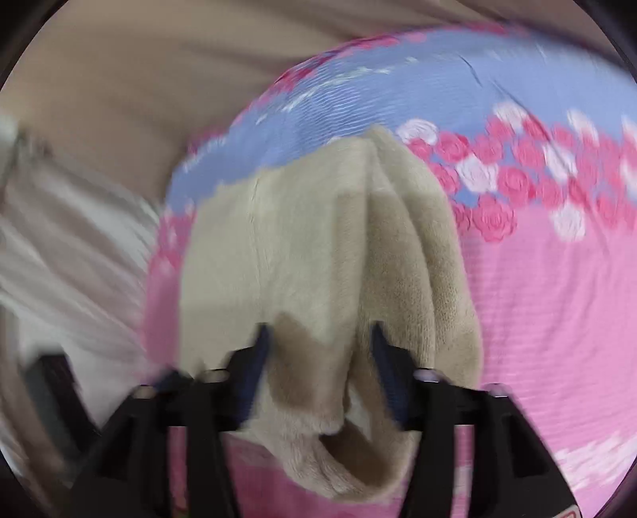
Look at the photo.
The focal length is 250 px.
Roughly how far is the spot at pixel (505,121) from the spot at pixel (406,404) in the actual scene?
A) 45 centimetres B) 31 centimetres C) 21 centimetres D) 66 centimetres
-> C
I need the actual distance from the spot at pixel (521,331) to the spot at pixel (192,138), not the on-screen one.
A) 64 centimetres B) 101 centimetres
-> A
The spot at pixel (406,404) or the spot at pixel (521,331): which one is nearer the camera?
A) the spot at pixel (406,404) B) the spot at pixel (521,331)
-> A
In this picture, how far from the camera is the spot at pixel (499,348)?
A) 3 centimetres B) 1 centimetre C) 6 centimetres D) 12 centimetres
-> D
